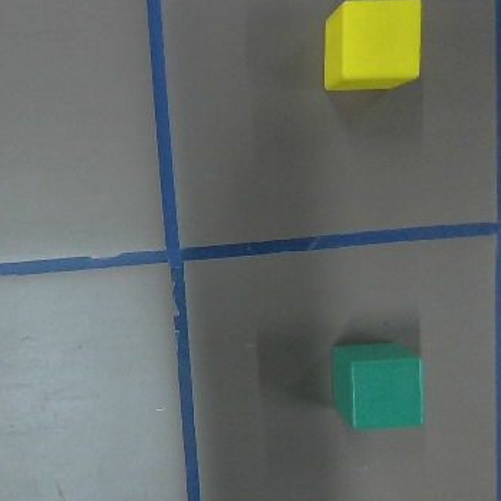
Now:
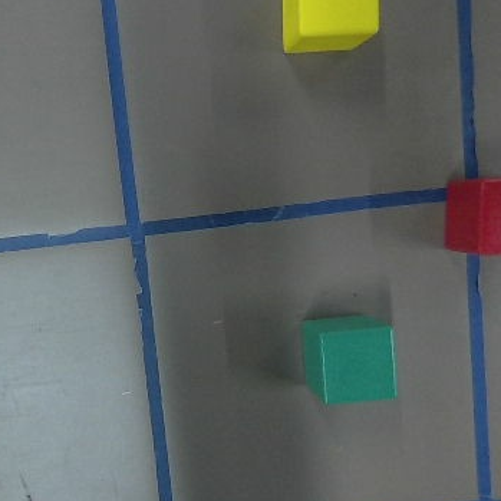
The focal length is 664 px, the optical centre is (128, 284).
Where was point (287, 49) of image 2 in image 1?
[328, 87]
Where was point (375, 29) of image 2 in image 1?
[415, 73]
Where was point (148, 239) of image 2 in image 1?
[187, 264]
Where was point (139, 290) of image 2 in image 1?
[177, 313]
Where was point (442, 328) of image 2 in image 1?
[468, 358]
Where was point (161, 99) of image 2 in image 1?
[204, 131]
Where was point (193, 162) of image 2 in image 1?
[232, 193]
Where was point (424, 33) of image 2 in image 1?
[462, 74]
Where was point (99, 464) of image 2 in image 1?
[132, 476]
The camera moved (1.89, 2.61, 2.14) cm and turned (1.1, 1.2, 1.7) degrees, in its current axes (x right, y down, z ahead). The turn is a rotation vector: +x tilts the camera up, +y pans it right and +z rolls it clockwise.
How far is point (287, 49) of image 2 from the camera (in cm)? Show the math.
Match in image 1: (328, 87)
Lens distortion: small
Corrected for the turn = (328, 87) rotated by (-1.1, -1.2, -1.7) degrees = (306, 96)
Shift in y = 96 - 49 = 47 px
Pixels from centre = 96 - 284 = -188 px
Depth = (focal length * move down - pixels from centre * move ahead) / shift = (664 * 2.61 - (-188) * 2.14) / 47 = (1733.04 - (-402.32)) / 47 = 2135.36 / 47 = 45.4 cm
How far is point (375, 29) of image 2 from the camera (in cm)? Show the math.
Match in image 1: (415, 73)
Lens distortion: small
Corrected for the turn = (415, 73) rotated by (-1.1, -1.2, -1.7) degrees = (391, 81)
Shift in y = 81 - 29 = 52 px
Pixels from centre = 81 - 284 = -203 px
Depth = (focal length * move down - pixels from centre * move ahead) / shift = (664 * 2.61 - (-203) * 2.14) / 52 = (1733.04 - (-434.42)) / 52 = 2167.46 / 52 = 41.7 cm
